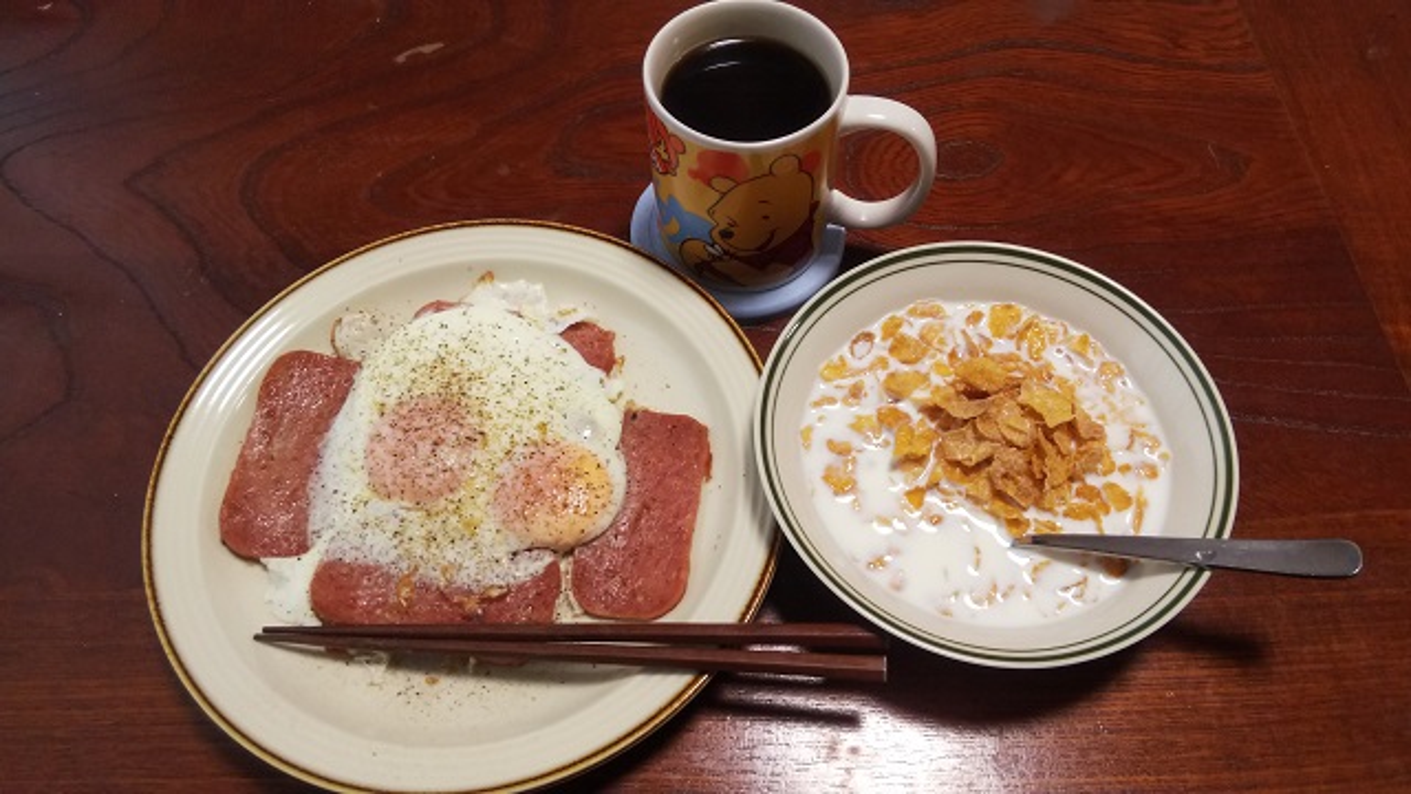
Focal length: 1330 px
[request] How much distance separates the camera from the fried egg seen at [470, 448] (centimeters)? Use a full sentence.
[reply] The z-distance from the camera to the fried egg seen at [470, 448] is 50.5 cm.
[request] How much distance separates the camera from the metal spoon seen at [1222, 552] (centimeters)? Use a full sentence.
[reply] The z-distance from the camera to the metal spoon seen at [1222, 552] is 43.2 cm.
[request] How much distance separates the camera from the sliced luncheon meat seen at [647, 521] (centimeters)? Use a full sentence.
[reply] The z-distance from the camera to the sliced luncheon meat seen at [647, 521] is 49.5 cm.
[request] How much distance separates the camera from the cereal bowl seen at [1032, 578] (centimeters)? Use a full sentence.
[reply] The z-distance from the camera to the cereal bowl seen at [1032, 578] is 46.1 cm.
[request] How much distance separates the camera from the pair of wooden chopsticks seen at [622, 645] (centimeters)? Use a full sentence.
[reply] The z-distance from the camera to the pair of wooden chopsticks seen at [622, 645] is 45.0 cm.
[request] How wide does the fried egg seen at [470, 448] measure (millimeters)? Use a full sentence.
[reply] The breadth of the fried egg seen at [470, 448] is about 105 mm.
